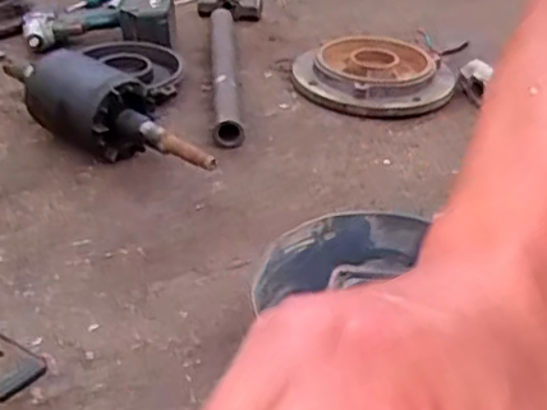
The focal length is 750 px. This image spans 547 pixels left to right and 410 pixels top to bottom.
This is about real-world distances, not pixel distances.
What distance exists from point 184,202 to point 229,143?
130 millimetres

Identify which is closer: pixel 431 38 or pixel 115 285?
pixel 115 285

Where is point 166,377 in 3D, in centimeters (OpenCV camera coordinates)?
(-9.0, 14.5, 63.9)

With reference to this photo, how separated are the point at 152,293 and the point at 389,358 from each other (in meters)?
0.582

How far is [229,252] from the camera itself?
0.786 metres

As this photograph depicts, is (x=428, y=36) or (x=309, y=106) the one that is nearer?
(x=309, y=106)

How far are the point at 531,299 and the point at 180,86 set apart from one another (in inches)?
35.46

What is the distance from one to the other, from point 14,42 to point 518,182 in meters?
1.134

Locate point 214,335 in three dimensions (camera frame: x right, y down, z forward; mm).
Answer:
(-54, 119, 691)

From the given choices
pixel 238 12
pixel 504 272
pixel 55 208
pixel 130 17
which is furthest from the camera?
pixel 238 12

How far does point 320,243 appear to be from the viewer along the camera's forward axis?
677 millimetres

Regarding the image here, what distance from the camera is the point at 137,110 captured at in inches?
35.59

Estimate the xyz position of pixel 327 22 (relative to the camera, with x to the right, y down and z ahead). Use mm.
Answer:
(96, -321, 1308)

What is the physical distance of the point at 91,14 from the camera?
129.3cm

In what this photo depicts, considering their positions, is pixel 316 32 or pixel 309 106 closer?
pixel 309 106

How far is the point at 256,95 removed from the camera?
1.091 metres

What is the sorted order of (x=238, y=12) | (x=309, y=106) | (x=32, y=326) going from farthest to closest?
(x=238, y=12) → (x=309, y=106) → (x=32, y=326)

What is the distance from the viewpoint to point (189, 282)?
742 mm

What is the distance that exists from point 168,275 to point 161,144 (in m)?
0.181

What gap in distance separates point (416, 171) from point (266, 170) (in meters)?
0.184

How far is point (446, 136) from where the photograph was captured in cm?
98.6

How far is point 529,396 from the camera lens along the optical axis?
0.624ft

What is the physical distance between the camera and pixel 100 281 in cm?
75.2
